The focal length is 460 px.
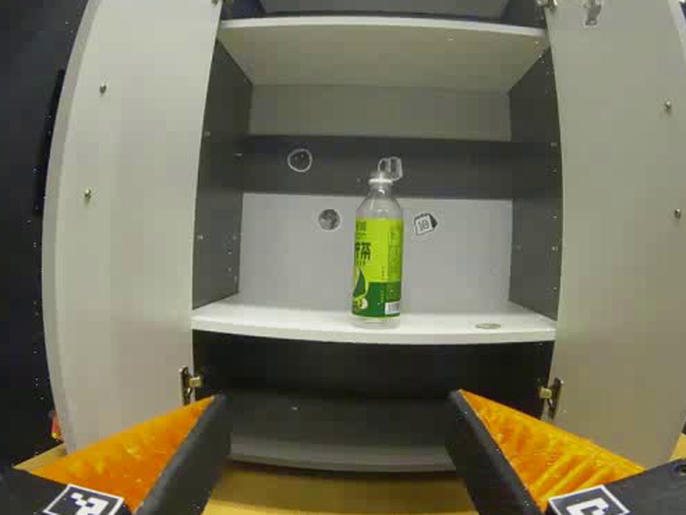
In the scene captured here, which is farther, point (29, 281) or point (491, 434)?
point (29, 281)

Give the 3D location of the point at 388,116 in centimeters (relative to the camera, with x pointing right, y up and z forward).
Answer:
(7.9, 27.4, 73.0)

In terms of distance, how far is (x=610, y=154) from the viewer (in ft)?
1.189

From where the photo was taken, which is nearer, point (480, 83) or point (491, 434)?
point (491, 434)

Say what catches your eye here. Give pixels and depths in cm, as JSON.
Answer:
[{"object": "green-labelled bottle", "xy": [377, 251], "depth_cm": 50.8}]

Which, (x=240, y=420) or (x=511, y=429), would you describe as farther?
(x=240, y=420)

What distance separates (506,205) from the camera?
0.737 meters

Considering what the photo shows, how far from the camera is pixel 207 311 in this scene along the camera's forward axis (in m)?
0.561

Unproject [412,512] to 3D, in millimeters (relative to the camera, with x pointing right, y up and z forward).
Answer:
(99, -429, 551)

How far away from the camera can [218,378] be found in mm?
624

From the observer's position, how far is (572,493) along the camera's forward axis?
0.255 feet

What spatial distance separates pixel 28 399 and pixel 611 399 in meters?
1.151

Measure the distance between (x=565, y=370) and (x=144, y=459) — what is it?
1.541ft

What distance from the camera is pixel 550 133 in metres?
0.531

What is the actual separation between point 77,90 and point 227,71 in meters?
0.388

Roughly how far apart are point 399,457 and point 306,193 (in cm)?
49.5

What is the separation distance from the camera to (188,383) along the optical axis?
0.492 metres

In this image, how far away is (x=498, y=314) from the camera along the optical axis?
620mm
